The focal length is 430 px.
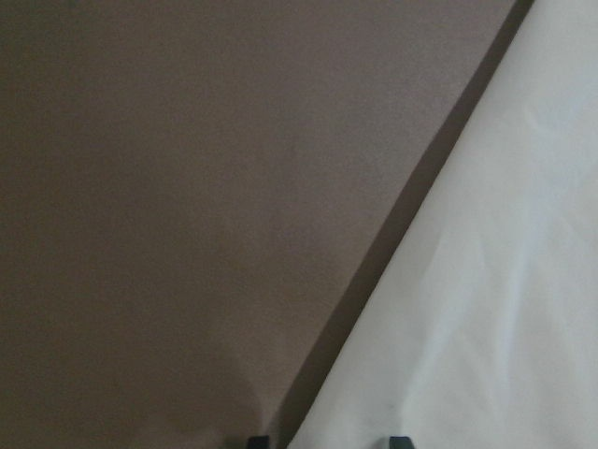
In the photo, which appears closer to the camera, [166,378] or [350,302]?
[166,378]

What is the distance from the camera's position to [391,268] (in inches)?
6.96

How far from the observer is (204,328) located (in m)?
0.149

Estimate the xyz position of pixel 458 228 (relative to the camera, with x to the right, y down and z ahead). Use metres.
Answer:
(0.069, 0.001, 0.190)

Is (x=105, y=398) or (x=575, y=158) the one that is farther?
(x=575, y=158)

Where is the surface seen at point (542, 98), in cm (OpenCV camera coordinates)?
(11.9, -6.3, 21.2)

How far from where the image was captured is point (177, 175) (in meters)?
0.147

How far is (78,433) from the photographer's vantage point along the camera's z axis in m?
0.135

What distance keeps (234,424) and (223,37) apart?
136 mm

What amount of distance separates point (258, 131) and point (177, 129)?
0.092 feet

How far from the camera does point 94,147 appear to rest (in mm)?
139

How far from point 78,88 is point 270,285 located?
0.090 meters

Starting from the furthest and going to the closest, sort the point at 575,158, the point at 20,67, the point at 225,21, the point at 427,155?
the point at 575,158 → the point at 427,155 → the point at 225,21 → the point at 20,67

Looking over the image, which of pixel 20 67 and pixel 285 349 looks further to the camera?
pixel 285 349

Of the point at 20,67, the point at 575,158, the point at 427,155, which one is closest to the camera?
the point at 20,67

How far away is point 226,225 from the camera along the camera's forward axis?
0.501ft

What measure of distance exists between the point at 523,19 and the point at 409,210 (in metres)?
0.116

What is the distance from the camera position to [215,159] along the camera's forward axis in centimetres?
15.2

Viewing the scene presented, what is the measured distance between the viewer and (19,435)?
0.423 ft

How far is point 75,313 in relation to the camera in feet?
0.445

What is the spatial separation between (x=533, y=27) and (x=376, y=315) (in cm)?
16.1

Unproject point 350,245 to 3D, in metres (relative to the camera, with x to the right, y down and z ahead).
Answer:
(0.020, 0.007, 0.170)

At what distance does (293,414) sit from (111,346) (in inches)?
2.72
